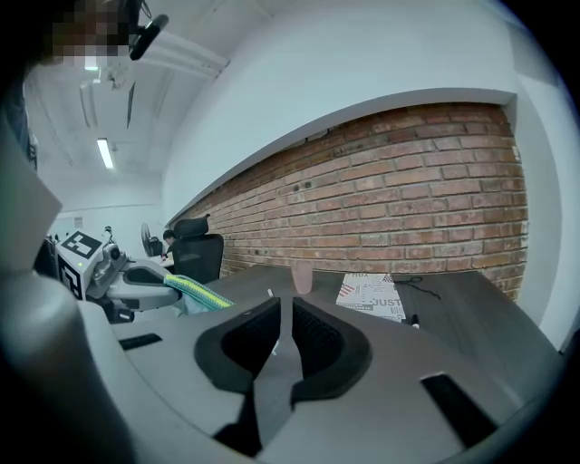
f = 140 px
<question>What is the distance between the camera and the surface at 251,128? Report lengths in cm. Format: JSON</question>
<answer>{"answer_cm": 67.3}</answer>
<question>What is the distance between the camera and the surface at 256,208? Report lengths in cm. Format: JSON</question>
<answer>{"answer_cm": 90.4}</answer>
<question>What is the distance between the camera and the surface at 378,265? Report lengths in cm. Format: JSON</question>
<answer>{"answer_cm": 51.8}</answer>
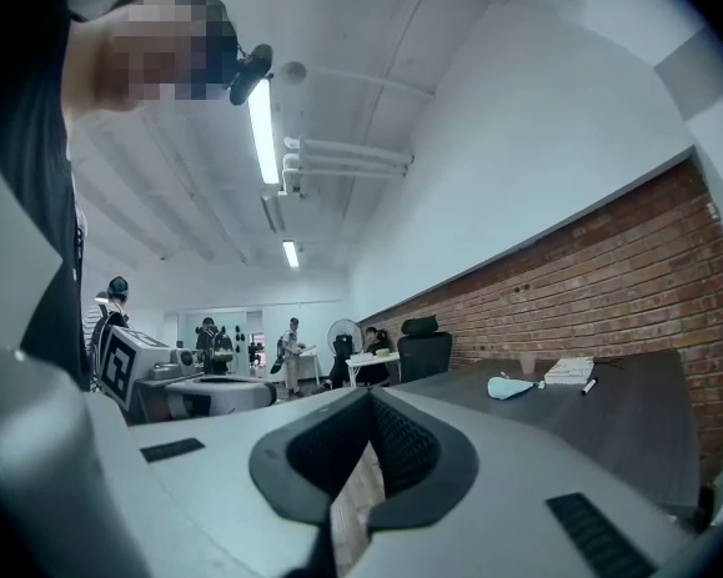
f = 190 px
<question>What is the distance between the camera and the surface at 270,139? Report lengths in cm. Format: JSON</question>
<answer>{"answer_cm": 151.4}</answer>
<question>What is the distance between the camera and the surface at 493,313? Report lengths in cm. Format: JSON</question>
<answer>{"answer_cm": 115.4}</answer>
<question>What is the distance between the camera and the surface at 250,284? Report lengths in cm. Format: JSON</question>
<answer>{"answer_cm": 494.7}</answer>
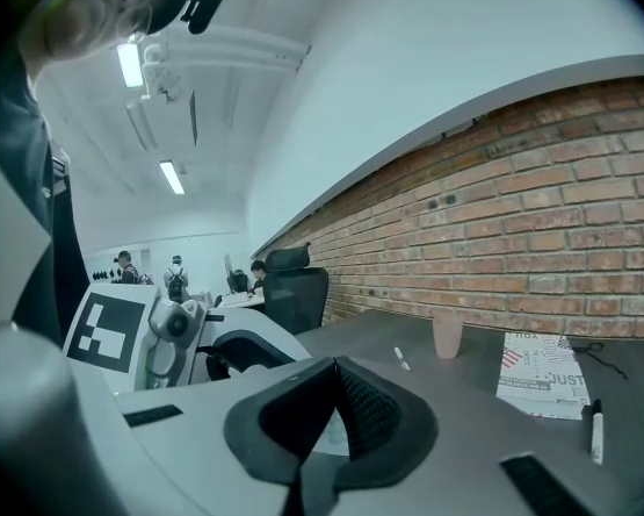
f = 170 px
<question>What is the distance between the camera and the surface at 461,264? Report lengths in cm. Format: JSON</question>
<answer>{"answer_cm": 48.5}</answer>
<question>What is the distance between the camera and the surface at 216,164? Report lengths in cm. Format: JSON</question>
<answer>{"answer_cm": 303.9}</answer>
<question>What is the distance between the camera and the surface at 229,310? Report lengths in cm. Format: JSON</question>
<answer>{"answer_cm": 14.7}</answer>
